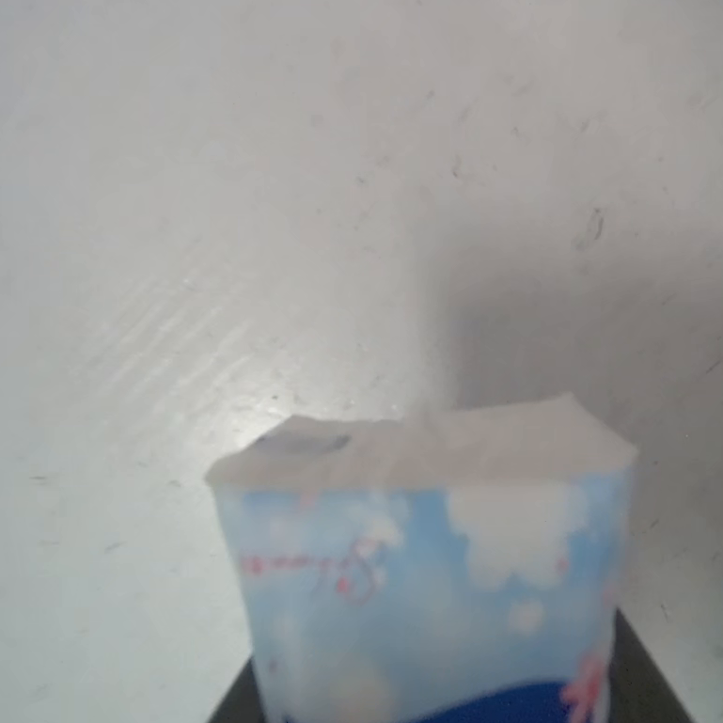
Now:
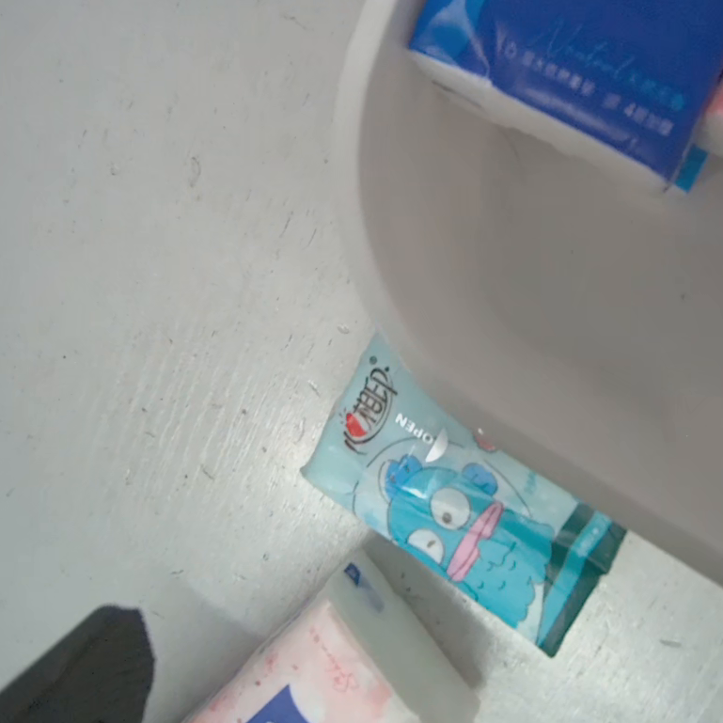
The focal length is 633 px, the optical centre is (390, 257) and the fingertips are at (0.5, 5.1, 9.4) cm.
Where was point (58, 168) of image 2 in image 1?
[363, 130]
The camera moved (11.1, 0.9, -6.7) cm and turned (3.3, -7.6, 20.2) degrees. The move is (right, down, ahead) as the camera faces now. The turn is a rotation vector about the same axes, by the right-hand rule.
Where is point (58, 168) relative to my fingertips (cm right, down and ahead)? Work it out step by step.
Same point in image 1: (363, 130)
Lens distortion: small
Without the rotation = (363, 130) rotated by (-3.3, 7.6, -20.2) degrees = (410, 169)
Disparity in x = 410 - 58 = 352 px
Pixels from centre = 410 - 390 = 20 px
Depth = (focal length · move right - pixels from centre · move ahead) / disparity = (633 · 11.1 - 20 · (-6.7)) / 352 = (7026.3 - (-134)) / 352 = 7160.3 / 352 = 20.3 cm
Right of the camera ≈ -10.7 cm
Down from the camera ≈ -2.7 cm
From the fingertips = (right, down, depth) - fingertips = (-10.7, -2.7, 20.3) - (0.5, 5.1, 9.4) = (-11.2, -7.8, 10.9) cm
Is that point where the fingertips would close? no
